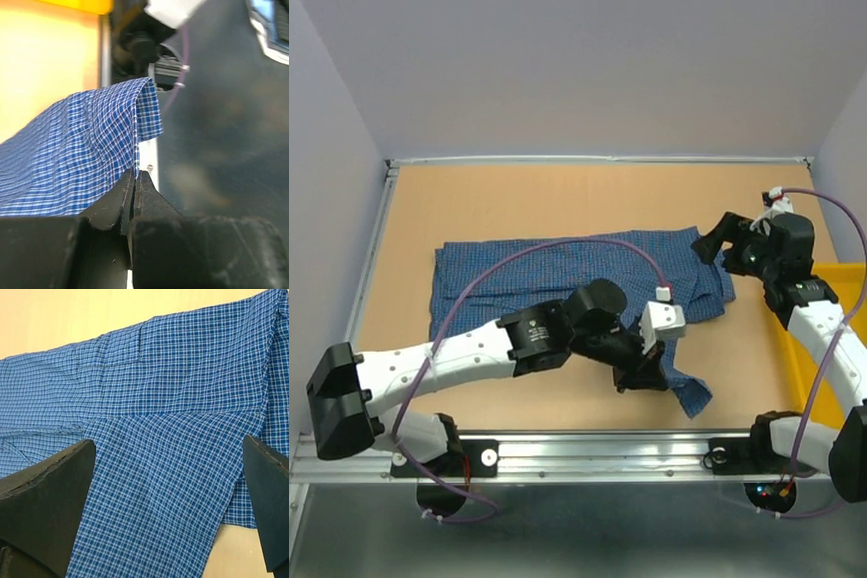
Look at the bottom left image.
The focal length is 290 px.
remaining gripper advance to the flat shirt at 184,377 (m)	0.163
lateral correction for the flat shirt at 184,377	right
